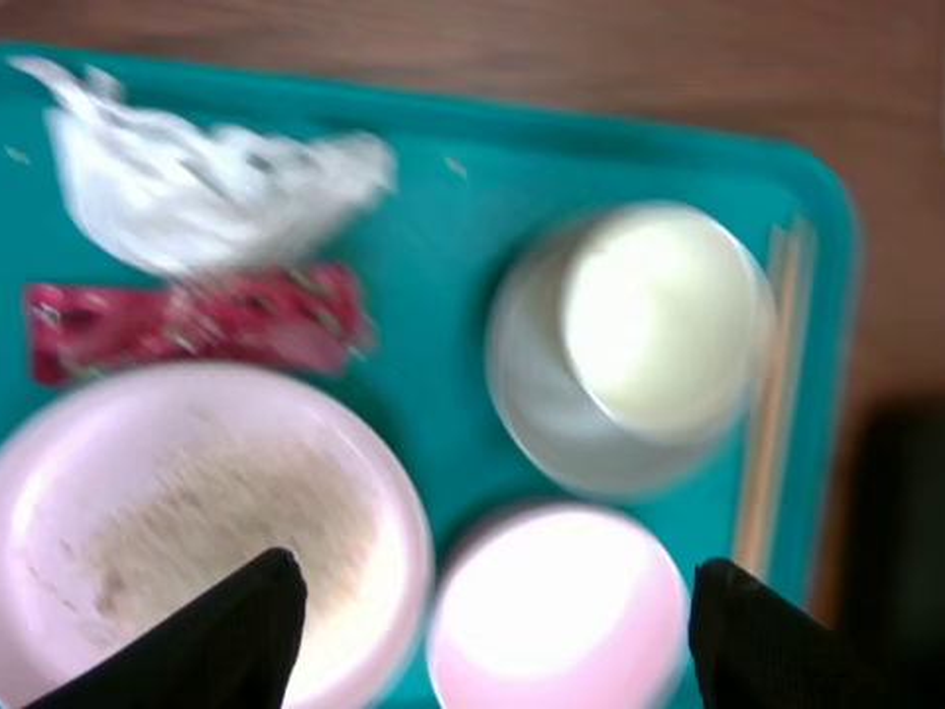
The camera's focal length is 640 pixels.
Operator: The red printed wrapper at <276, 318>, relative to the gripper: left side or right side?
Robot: Left.
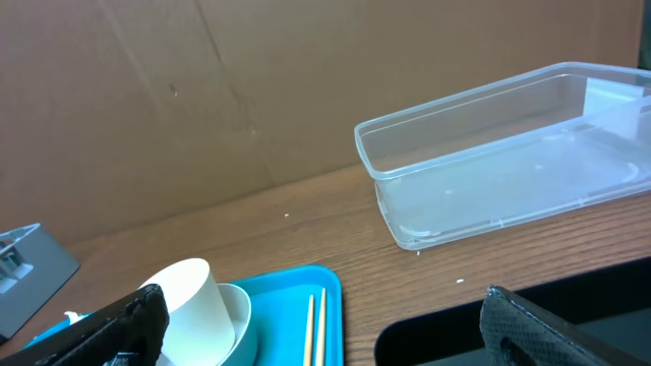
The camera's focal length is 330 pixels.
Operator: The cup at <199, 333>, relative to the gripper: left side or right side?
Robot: Left.
